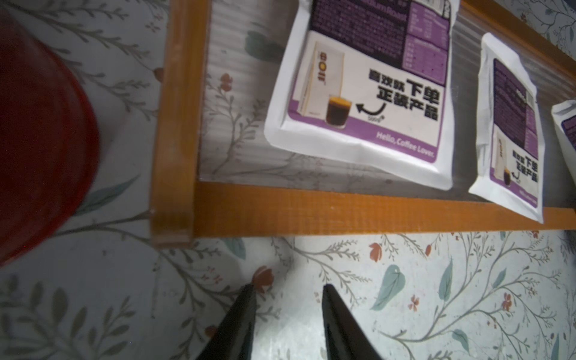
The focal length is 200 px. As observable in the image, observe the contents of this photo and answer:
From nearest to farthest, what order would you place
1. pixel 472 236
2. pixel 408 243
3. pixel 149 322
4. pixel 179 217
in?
pixel 179 217 < pixel 149 322 < pixel 408 243 < pixel 472 236

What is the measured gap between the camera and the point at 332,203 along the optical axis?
0.317 feet

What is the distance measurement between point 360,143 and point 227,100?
0.228ft

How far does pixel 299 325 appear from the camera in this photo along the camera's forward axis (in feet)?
0.363

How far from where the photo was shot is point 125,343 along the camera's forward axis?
0.082 meters

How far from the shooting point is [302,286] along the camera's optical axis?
113mm

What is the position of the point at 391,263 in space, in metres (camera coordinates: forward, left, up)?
(0.139, -0.072, -0.054)

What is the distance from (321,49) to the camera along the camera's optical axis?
94mm

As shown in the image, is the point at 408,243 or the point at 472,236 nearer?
the point at 408,243

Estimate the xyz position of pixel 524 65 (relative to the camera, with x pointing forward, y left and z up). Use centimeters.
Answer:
(21.0, -24.7, 11.2)

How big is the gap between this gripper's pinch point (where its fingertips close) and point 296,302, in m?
0.021

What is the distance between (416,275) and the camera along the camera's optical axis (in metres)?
0.147

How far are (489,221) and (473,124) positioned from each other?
0.093 m

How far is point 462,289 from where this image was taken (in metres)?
0.165

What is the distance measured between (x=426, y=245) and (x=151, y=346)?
7.01 inches

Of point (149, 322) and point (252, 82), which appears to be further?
point (252, 82)

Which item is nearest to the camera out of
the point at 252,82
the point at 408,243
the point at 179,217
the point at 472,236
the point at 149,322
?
the point at 179,217

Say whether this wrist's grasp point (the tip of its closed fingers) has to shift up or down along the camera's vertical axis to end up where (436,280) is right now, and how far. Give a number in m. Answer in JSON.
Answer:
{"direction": "down", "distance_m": 0.022}

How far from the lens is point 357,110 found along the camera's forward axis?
9.5cm

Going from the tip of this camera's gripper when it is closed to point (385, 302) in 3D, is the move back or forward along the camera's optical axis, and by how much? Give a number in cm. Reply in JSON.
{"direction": "forward", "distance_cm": 3.9}

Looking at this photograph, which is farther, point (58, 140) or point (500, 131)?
point (500, 131)

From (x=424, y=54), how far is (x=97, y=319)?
0.188m

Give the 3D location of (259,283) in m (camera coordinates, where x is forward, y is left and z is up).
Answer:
(0.104, 0.014, -0.050)

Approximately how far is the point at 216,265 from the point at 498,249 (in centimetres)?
25.3

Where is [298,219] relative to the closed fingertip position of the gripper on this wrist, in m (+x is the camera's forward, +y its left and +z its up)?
(-0.006, -0.005, 0.034)

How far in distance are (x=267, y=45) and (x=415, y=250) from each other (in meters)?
0.164

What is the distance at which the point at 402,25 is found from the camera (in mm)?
105
